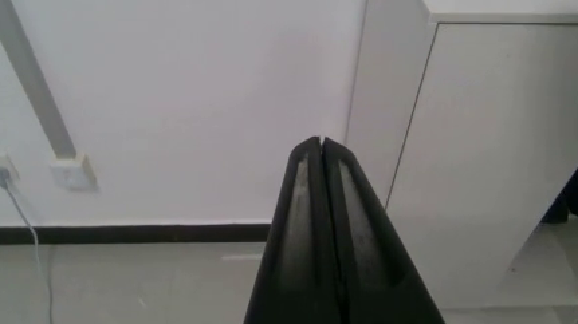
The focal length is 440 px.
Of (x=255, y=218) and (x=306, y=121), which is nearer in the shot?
(x=306, y=121)

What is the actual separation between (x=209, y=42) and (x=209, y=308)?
2.011 feet

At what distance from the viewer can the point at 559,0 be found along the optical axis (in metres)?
0.44

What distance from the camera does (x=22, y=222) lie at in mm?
1058

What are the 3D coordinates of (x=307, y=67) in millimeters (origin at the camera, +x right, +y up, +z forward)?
(32, 169, 788)

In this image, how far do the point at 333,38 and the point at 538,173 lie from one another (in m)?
0.38

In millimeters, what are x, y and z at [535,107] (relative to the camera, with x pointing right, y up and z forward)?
(286, 63, 512)

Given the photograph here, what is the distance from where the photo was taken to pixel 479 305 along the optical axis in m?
0.90

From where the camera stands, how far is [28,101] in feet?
2.58

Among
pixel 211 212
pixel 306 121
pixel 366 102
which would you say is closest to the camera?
pixel 366 102

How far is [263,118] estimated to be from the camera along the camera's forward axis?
0.87 meters

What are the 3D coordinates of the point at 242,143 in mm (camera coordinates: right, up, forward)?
(-98, 38, 911)

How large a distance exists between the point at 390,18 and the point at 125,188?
697 mm

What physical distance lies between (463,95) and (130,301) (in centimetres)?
87.7

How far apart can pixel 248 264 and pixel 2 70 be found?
656mm

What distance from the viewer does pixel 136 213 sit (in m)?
1.05

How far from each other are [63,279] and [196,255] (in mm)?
323

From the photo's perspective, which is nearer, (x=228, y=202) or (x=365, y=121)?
(x=365, y=121)

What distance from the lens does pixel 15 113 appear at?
2.720 ft

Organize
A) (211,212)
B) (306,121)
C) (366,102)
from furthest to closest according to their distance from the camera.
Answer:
1. (211,212)
2. (306,121)
3. (366,102)

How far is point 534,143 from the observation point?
55.4 cm

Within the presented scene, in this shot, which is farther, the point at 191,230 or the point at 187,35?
the point at 191,230

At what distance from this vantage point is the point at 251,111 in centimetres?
85.1
